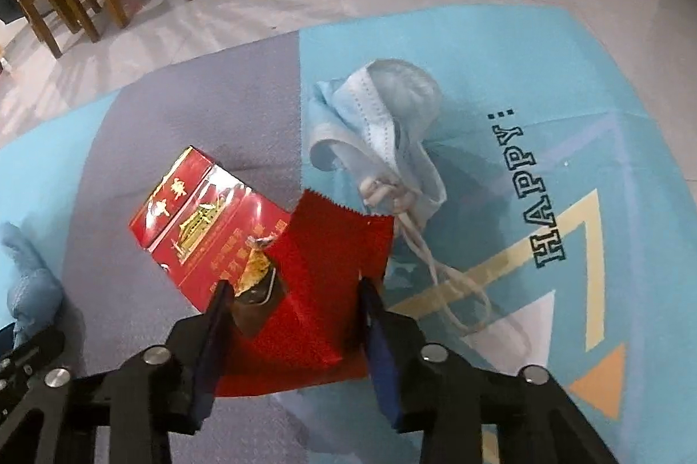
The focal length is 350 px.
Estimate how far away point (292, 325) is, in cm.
10.0
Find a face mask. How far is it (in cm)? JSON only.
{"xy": [371, 120], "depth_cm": 13.2}
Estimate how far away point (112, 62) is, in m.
1.084
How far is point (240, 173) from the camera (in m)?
0.197
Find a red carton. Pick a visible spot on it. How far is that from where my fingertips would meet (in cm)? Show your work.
Where the fingertips would meet: pixel (303, 298), depth ~ 12.9 cm
Red carton: pixel (200, 223), depth ~ 15.6 cm
Forward = object depth - fingertip depth = 15.6 - 12.9 = 2.7 cm
Right of the fingertips ~ -4.6 cm
Down from the fingertips ~ -2.6 cm
Straight-line distance = sqrt(forward**2 + right**2 + down**2) = sqrt(2.7**2 + (-4.6)**2 + (-2.6)**2) = 5.9 cm
